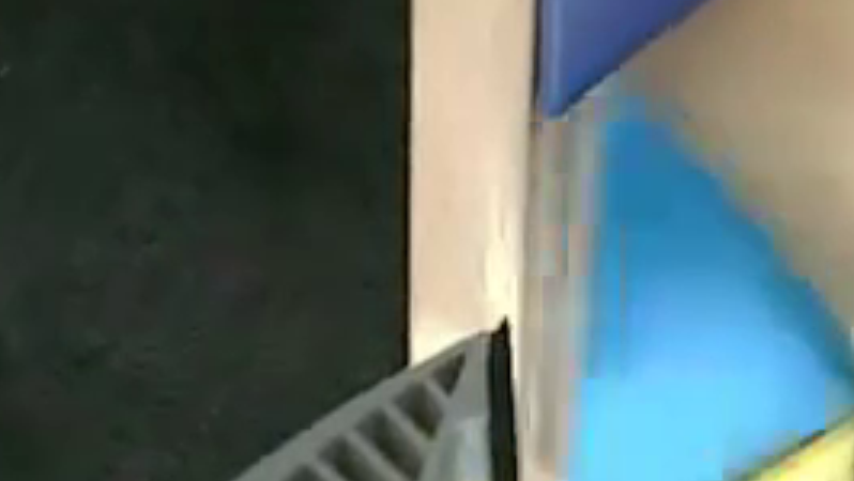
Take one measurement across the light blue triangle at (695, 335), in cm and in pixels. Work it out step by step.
Real size ≈ 2.4 cm
Edges: (586, 324), (851, 351)
Size in the image = √((851 − 586)² + (351 − 324)²) = 266 px
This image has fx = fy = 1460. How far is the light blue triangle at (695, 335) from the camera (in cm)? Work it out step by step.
Depth = focal length × real size / size in the image = 1460 × 2.4 / 266 = 13.2 cm
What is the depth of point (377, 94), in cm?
12.7
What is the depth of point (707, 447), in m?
0.134
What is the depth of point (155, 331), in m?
0.139
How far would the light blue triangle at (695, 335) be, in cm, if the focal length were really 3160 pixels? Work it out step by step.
Depth = focal length × real size / size in the image = 3160 × 2.4 / 266 = 28.5 cm
